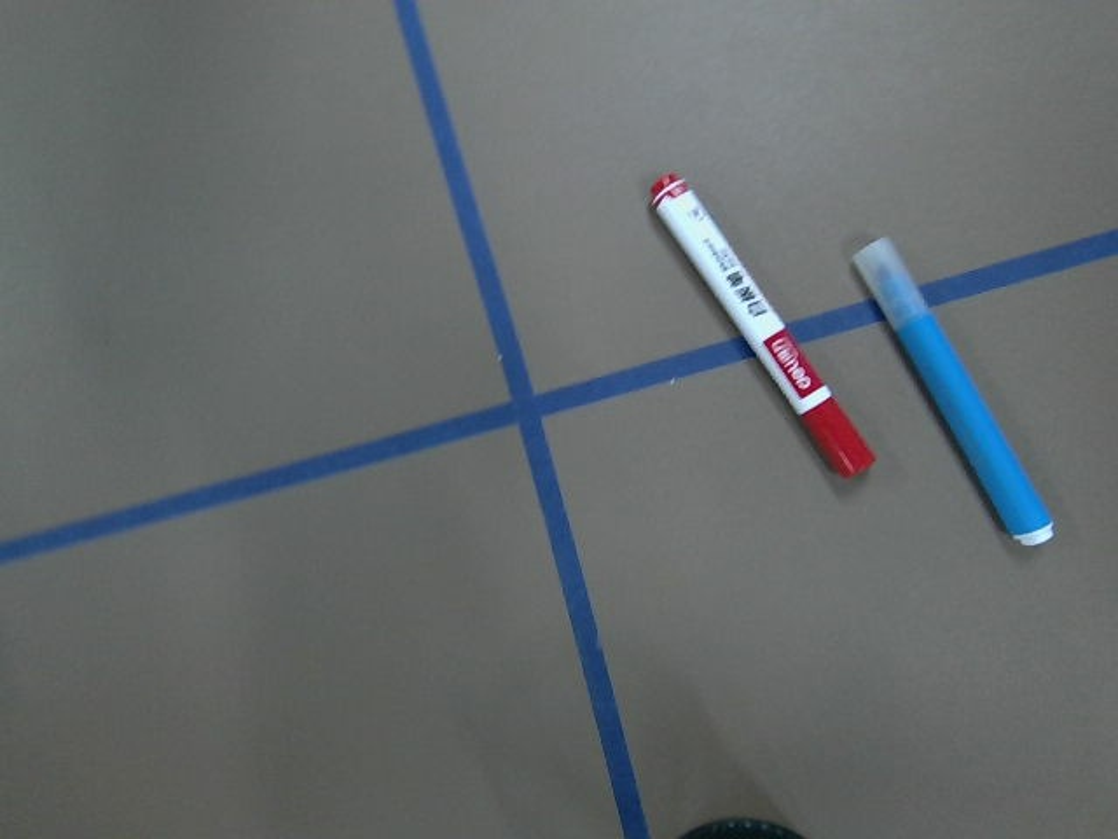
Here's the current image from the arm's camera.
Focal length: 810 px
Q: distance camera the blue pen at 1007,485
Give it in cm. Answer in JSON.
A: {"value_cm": 30.9}
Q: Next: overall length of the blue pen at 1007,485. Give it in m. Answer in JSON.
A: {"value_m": 0.132}
